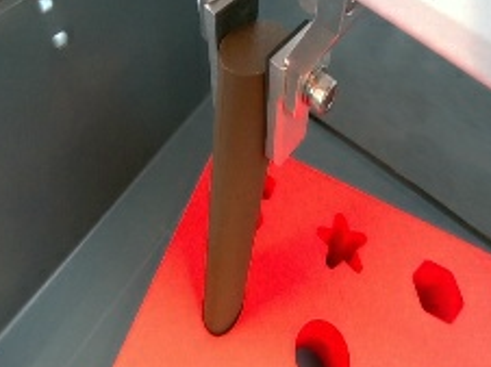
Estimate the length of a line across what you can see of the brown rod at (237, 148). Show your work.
Real span ≈ 14.4 cm
Edges: (213, 333), (254, 25)
Span in the image = sqrt((254 - 213)^2 + (333 - 25)^2) = 311 px
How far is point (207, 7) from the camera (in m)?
0.12
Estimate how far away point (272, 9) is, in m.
0.38
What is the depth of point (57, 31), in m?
0.23
